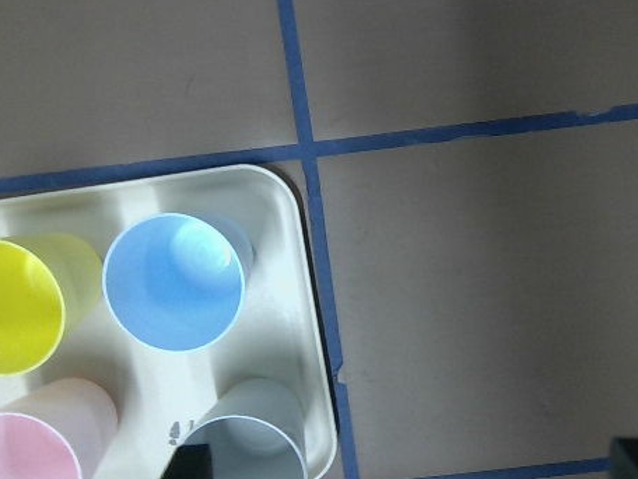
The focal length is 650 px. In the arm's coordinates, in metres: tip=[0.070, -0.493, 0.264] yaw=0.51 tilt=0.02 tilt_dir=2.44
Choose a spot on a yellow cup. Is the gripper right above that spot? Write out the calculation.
Yellow cup: at (6, 297)
Where the gripper would land: (381, 269)
Error right in the picture ≈ -0.234 m
Error up in the picture ≈ -0.008 m
Picture right, in the arm's axes = (cos(yaw), sin(yaw)) = (cos(0.51), sin(0.51)) = (0.873, 0.488)
Picture up, in the arm's axes = (-sin(yaw), cos(yaw)) = (-0.488, 0.873)
Move = error right · picture right + error up · picture up = -0.234 · (0.873, 0.488) + (-0.008) · (-0.488, 0.873) = (-0.200, -0.121) m
Goal = tip + move = (0.070, -0.493) + (-0.200, -0.121) = (-0.130, -0.614) m
Distance to move = √((-0.200)² + (-0.121)²) = 0.234 m
Lined up (within 0.02 m)? 0.234 ≥ 0.02, so no
